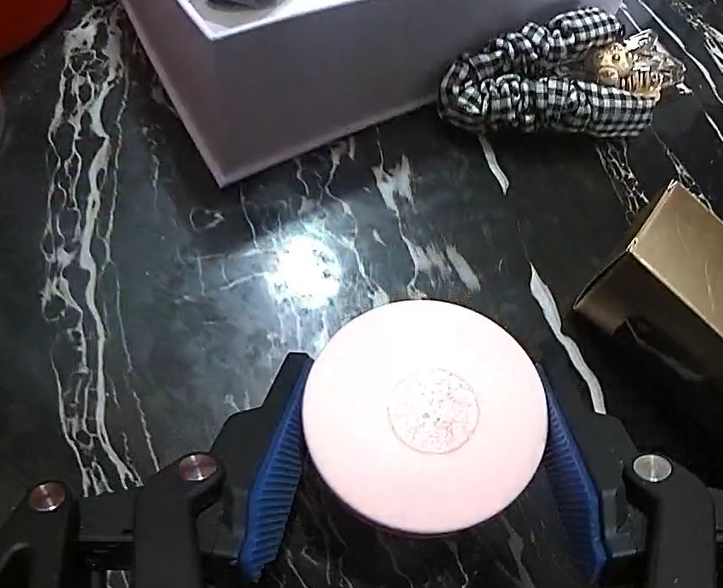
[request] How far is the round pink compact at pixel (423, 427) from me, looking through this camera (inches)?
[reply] 3.9 in.
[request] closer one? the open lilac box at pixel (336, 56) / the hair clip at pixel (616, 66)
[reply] The open lilac box.
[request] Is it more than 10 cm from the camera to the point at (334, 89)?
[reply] Yes.
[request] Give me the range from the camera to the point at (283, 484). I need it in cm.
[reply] 9.2 cm.
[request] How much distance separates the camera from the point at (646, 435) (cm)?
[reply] 14.5 cm.
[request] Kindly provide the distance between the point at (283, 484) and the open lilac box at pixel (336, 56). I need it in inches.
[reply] 4.8 in.
